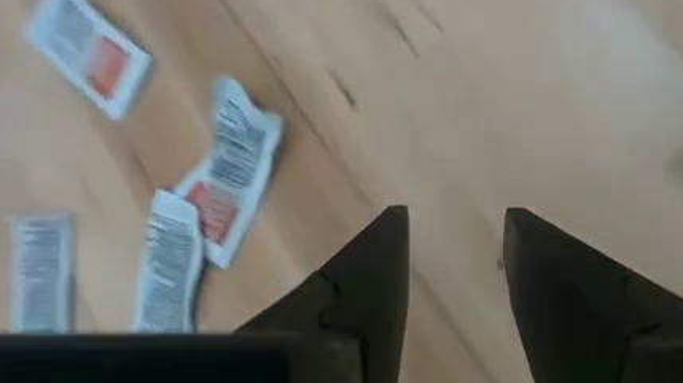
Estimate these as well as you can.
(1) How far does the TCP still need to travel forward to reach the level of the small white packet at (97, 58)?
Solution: Roughly 11.0 cm
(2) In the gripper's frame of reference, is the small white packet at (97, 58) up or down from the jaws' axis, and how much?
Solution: 1.3 cm up
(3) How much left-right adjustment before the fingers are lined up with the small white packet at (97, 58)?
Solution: 13.7 cm left
